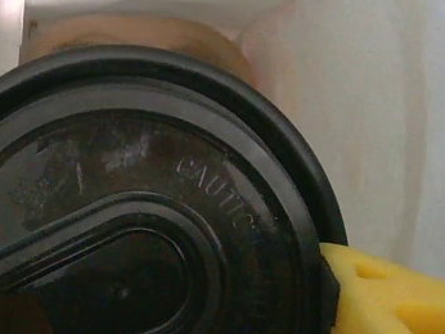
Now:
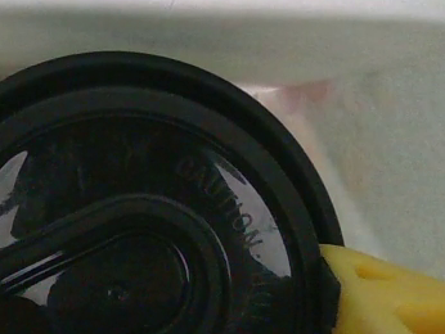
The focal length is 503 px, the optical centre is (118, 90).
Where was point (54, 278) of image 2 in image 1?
moved
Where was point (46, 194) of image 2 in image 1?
moved
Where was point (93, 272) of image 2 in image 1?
moved
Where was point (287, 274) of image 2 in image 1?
moved
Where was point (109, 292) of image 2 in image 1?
moved
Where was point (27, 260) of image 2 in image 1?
moved
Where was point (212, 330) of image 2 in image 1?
moved
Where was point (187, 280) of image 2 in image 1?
moved
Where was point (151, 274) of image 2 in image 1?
moved
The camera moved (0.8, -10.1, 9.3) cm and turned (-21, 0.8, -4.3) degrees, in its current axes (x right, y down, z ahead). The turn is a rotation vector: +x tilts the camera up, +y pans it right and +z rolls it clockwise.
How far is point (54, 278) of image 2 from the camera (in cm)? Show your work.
In image 1: it moved, so can't triangulate
Estimated depth ≈ 8.2 cm
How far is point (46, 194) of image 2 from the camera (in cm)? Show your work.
In image 1: it moved, so can't triangulate
Estimated depth ≈ 8.6 cm
